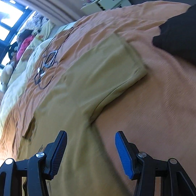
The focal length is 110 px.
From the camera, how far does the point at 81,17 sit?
112.0cm

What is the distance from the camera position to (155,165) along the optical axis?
6.6 centimetres

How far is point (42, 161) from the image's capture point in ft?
0.217

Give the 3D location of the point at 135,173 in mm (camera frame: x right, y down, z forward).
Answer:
(26, 49, 61)

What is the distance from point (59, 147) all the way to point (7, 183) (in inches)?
2.26

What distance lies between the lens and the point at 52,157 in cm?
7.3

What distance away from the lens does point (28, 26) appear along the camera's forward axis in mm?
1112

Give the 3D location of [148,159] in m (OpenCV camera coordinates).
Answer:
(0.039, 0.044, 0.069)

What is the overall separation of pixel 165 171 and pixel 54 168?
83 millimetres

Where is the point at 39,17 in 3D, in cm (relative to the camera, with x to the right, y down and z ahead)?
(-76.2, -111.2, 109.3)

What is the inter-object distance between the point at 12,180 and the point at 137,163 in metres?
0.089

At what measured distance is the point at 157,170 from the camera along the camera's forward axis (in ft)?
0.199

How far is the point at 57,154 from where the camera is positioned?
8.1 centimetres

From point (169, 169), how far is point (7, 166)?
11.8 cm

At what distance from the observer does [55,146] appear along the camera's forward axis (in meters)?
0.086

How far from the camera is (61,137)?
0.336ft

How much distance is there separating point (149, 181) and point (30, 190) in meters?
0.068

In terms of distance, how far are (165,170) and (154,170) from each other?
0.013 meters
